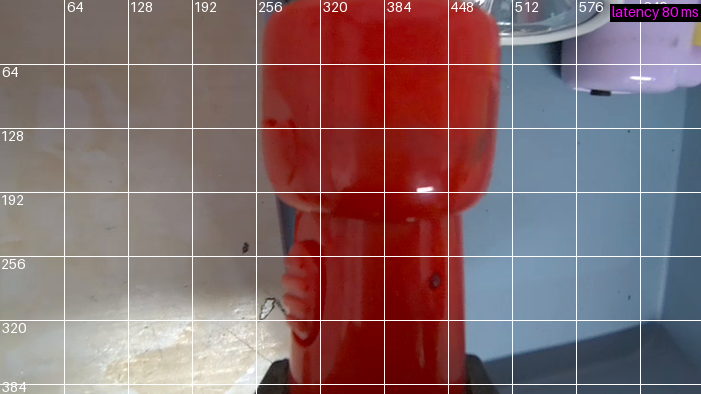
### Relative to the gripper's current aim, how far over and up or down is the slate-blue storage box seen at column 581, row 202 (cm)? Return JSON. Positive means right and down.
{"right_cm": 8.7, "down_cm": -0.2}

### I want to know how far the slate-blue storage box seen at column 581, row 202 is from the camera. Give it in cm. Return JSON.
{"answer_cm": 16.1}

